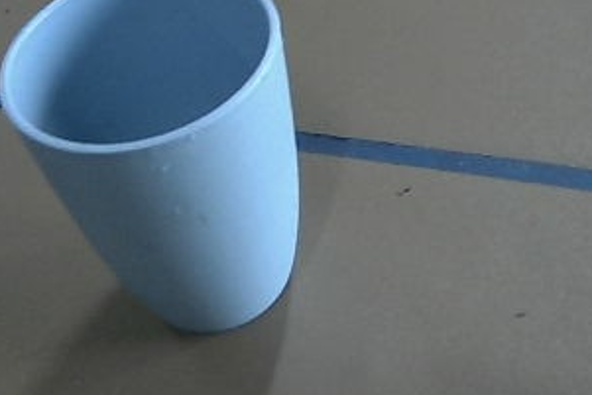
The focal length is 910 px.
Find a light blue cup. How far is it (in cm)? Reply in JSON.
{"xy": [146, 83], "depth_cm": 29.4}
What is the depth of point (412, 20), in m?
0.407
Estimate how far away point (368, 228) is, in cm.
32.8
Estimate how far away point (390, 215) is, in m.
0.332
